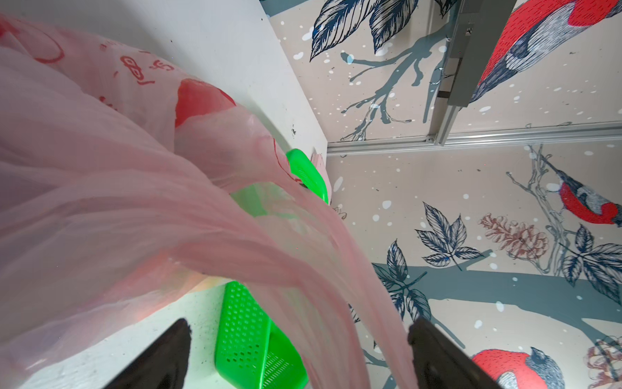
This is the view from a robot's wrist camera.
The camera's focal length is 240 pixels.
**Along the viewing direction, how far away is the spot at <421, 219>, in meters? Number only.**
0.843

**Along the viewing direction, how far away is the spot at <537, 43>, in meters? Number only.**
0.540

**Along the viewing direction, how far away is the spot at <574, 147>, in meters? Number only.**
0.769

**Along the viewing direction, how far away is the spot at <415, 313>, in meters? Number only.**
0.772

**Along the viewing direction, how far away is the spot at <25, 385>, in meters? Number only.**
0.159

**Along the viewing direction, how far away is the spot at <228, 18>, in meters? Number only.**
0.368

